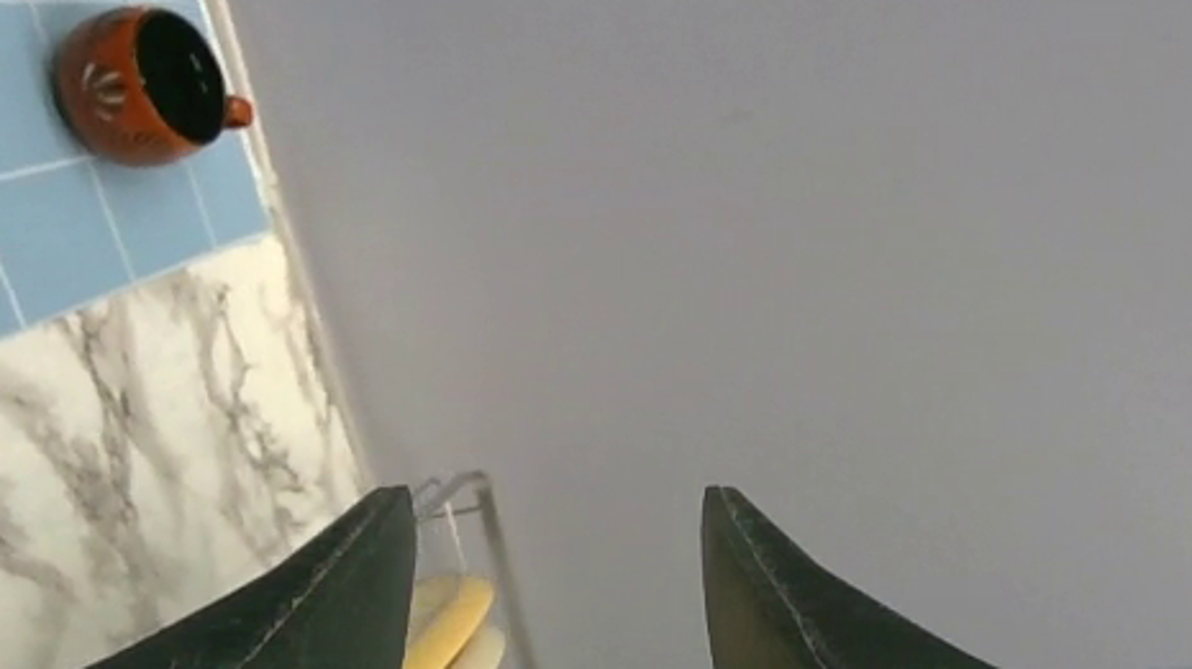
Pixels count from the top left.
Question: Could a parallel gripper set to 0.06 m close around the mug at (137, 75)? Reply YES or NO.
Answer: NO

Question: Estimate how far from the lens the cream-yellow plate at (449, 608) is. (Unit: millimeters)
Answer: That's 442 mm.

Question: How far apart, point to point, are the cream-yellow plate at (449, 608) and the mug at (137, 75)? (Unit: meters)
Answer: 0.307 m or so.

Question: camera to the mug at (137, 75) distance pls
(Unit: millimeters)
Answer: About 499 mm from the camera.

